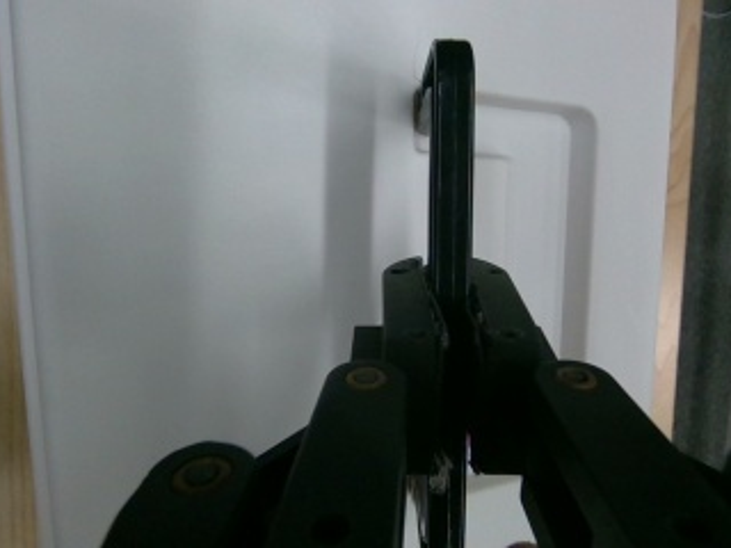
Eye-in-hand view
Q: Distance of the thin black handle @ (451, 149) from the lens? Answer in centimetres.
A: 8.8 centimetres
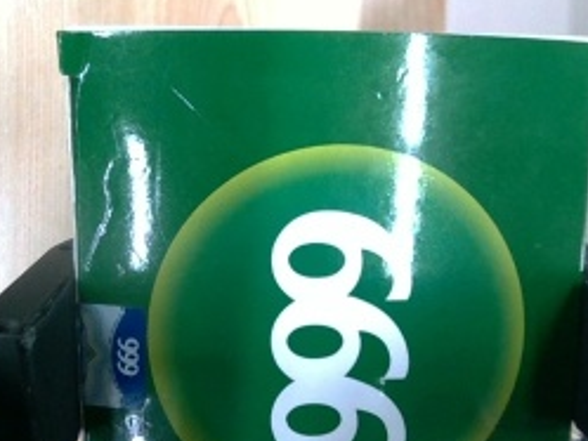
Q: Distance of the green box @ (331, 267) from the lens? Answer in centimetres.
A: 7.6 centimetres
